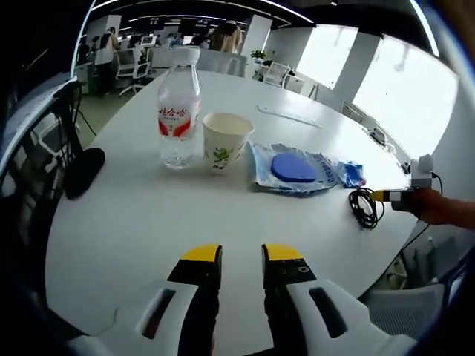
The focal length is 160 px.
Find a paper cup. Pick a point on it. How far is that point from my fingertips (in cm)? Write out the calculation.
Where the fingertips would meet: at (239, 237), depth ≈ 12.4 cm
Paper cup: at (228, 141), depth ≈ 19.9 cm
Forward = object depth − fingertip depth = 19.9 − 12.4 = 7.5 cm
Right of the fingertips ≈ -1.5 cm
Down from the fingertips ≈ -9.6 cm
Straight-line distance = √(forward² + right² + down²) = √(7.5² + (-1.5)² + (-9.6)²) = 12.3 cm
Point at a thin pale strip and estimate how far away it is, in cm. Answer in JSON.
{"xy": [287, 113], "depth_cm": 57.6}
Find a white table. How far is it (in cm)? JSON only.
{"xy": [148, 230], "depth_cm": 15.7}
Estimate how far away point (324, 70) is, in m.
2.750
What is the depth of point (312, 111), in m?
0.759
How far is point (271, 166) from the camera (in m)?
0.287
